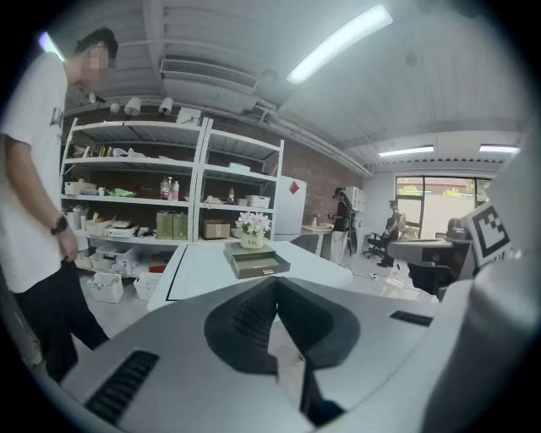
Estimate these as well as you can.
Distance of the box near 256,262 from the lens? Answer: ~59.2 centimeters
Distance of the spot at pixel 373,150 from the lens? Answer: ~266.6 centimeters
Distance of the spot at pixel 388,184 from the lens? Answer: ~316.5 centimeters
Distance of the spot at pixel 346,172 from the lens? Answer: ~340.8 centimeters
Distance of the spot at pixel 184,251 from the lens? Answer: ~59.5 centimeters
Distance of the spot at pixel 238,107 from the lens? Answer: ~160.2 centimeters
